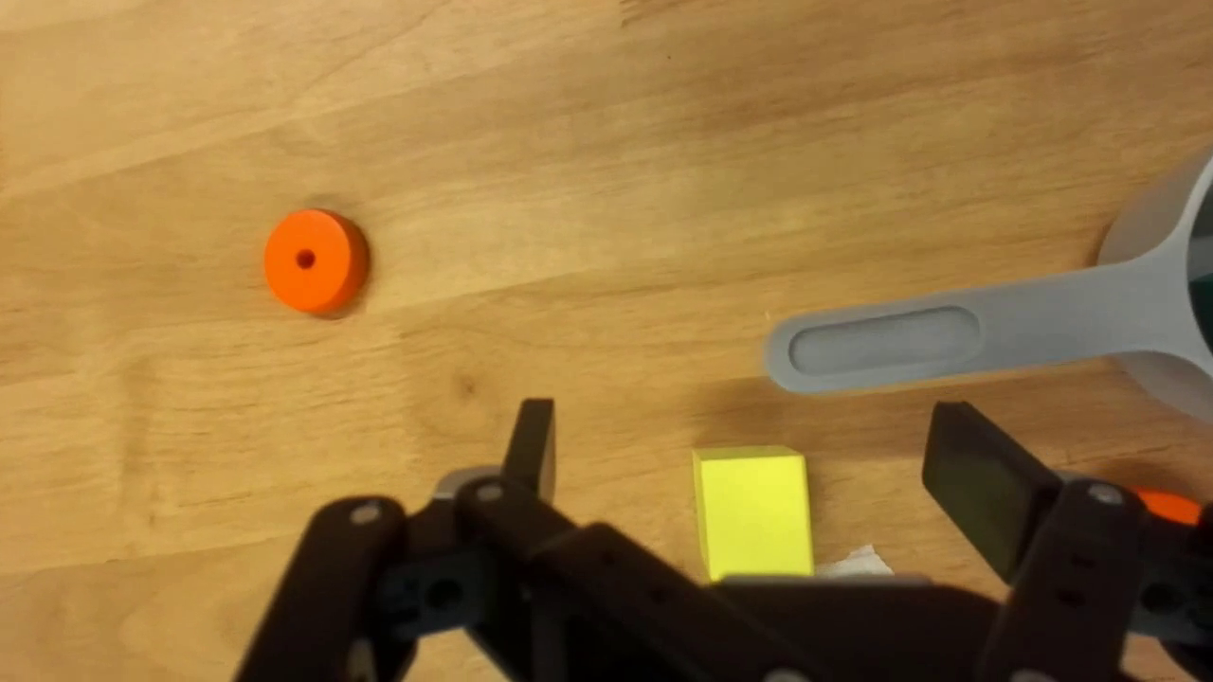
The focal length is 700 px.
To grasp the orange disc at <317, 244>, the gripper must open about 4 cm.
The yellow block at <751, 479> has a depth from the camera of 19 cm.
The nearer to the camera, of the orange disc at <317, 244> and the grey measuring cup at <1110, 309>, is the grey measuring cup.
